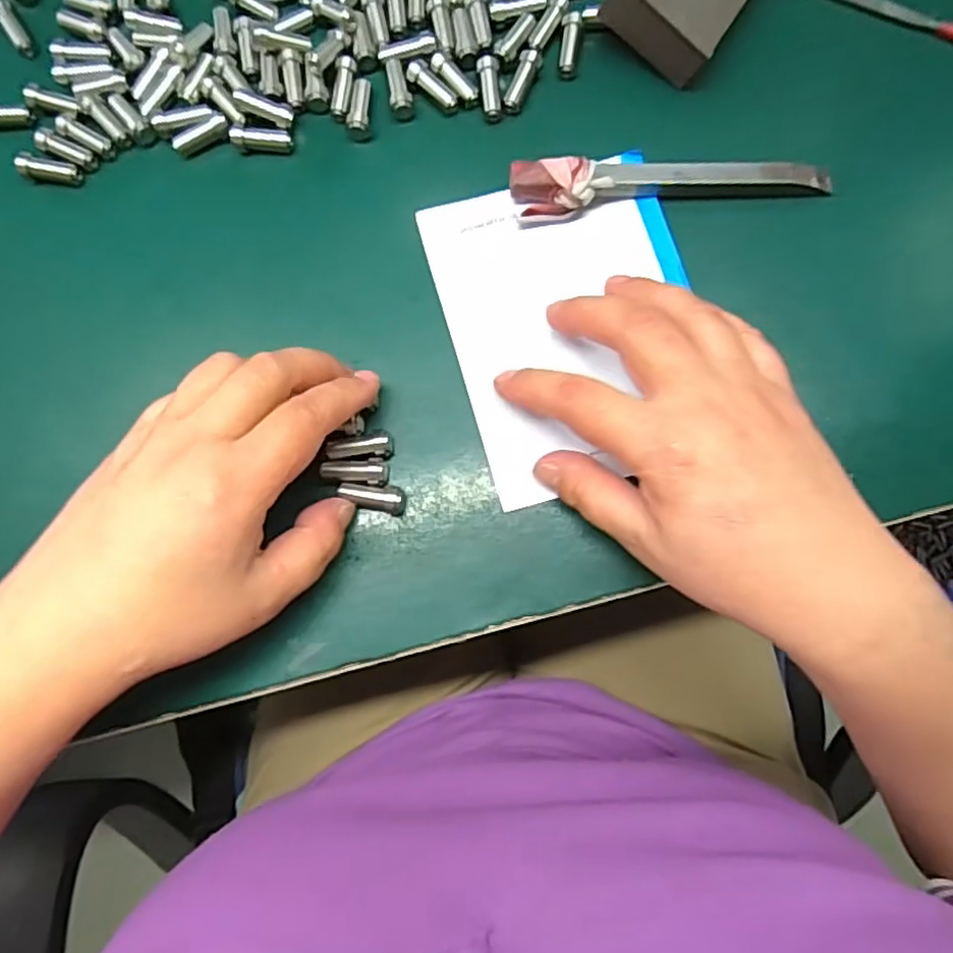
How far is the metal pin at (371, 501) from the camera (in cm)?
27.0
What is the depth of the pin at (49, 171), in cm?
30.5
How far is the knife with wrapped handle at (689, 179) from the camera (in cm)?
28.7
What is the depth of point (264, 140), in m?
0.300
